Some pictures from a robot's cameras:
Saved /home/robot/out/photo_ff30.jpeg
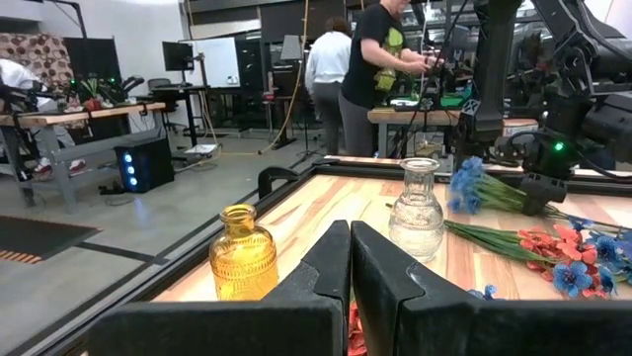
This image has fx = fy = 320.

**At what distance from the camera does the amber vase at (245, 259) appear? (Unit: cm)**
29.2 cm

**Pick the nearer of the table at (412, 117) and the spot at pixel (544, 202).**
the spot at pixel (544, 202)

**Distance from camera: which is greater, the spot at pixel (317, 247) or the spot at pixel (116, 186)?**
the spot at pixel (116, 186)

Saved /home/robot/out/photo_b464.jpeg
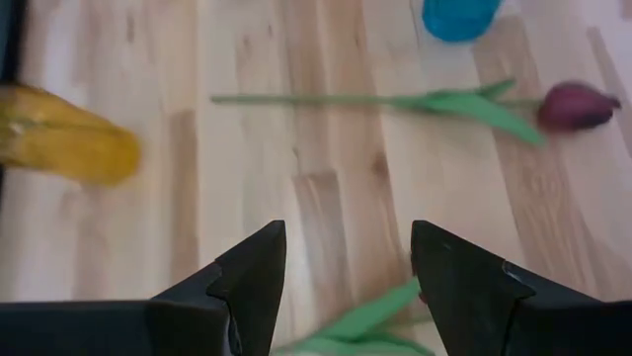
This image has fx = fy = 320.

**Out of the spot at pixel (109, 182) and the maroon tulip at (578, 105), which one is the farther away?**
the spot at pixel (109, 182)

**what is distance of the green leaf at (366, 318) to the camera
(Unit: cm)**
24.6 cm

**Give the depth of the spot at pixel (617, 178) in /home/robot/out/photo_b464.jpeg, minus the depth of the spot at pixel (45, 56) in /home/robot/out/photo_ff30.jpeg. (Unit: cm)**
-376.9 cm

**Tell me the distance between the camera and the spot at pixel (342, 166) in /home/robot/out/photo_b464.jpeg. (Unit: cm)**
27.6 cm

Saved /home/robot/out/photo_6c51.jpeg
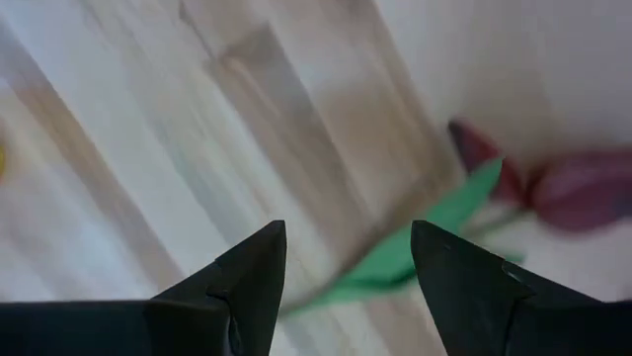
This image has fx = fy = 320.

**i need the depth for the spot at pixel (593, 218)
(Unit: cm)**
13.0 cm

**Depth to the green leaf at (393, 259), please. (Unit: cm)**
16.2 cm

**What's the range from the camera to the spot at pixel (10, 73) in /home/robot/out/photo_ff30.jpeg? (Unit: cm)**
293.1 cm

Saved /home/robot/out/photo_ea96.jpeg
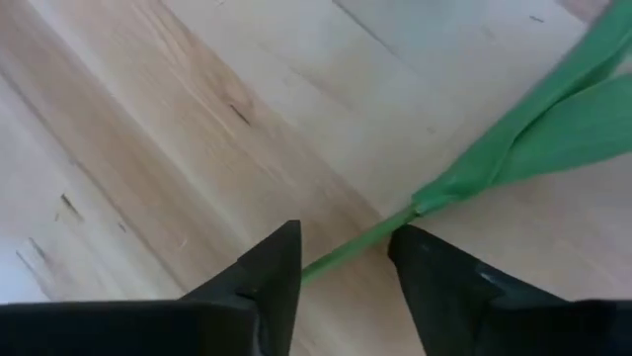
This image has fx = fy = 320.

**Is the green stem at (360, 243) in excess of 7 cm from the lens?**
yes

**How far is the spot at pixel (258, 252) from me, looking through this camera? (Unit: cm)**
8.0 cm

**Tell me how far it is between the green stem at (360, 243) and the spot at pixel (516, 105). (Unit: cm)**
6.7 cm

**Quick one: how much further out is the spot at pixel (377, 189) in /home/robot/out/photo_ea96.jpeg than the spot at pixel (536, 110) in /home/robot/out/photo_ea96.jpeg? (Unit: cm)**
2.4 cm

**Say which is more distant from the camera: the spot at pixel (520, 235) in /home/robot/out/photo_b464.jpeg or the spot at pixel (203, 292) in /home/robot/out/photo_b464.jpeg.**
the spot at pixel (520, 235) in /home/robot/out/photo_b464.jpeg

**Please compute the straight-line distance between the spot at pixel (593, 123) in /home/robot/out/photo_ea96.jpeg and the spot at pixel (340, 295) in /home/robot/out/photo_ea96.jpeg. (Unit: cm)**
8.9 cm

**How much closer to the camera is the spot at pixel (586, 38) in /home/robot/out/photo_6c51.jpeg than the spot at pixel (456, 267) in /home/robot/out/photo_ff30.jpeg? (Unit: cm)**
29.9 cm

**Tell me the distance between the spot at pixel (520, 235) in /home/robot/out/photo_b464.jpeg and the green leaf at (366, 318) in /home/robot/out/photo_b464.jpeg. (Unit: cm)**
13.2 cm

